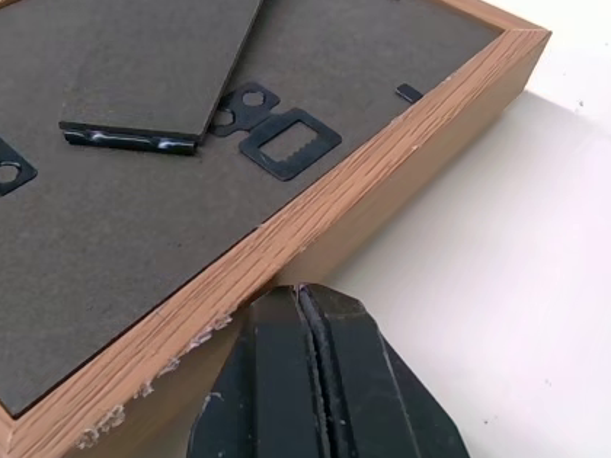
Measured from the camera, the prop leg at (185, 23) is 14 centimeters away.
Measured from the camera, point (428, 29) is 16 centimeters away.
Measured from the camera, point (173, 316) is 9 centimeters away.
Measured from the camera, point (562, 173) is 17 centimeters away.
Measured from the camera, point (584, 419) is 12 centimeters away.
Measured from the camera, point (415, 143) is 13 centimeters away.
